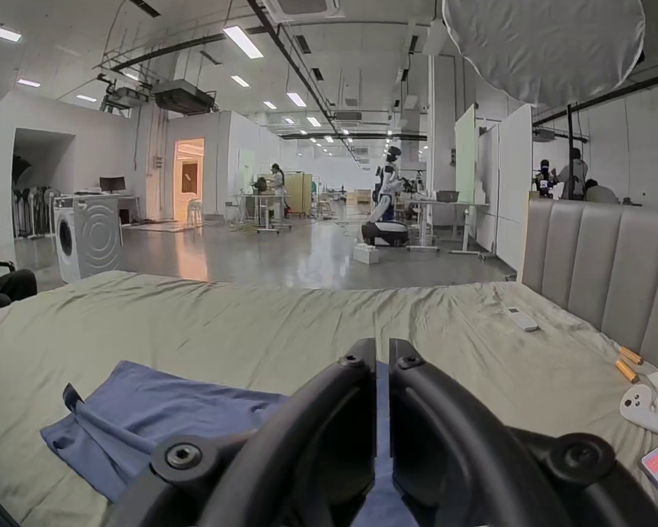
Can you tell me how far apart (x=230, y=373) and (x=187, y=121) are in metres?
8.26

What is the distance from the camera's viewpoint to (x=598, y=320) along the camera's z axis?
50.2 cm

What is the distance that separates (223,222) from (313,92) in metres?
4.20

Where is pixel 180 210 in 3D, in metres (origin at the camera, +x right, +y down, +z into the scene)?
(-4.159, -1.292, 7.071)

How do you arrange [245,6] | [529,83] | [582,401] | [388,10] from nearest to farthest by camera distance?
1. [582,401]
2. [529,83]
3. [245,6]
4. [388,10]

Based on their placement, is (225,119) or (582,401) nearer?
(582,401)

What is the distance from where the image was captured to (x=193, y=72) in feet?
18.72

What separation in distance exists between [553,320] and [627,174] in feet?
26.02

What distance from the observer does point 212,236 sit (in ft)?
17.21

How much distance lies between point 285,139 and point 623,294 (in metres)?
8.07

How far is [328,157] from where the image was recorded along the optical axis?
7236mm

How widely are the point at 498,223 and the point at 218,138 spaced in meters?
6.89

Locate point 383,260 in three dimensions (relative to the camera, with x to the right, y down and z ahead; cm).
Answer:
(67.9, -3.2, 346.9)

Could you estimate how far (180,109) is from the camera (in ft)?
20.08

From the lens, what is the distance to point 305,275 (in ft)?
9.73

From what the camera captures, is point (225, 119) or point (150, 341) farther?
point (225, 119)

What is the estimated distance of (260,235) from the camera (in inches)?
211.44

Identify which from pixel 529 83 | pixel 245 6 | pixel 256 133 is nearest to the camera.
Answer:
pixel 529 83

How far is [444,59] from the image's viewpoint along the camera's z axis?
473.5cm

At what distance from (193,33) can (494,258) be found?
290.22 inches

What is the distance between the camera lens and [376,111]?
22.986 ft

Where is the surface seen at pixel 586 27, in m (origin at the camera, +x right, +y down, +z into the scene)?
(0.871, -0.814, 0.420)

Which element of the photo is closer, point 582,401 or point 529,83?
point 582,401
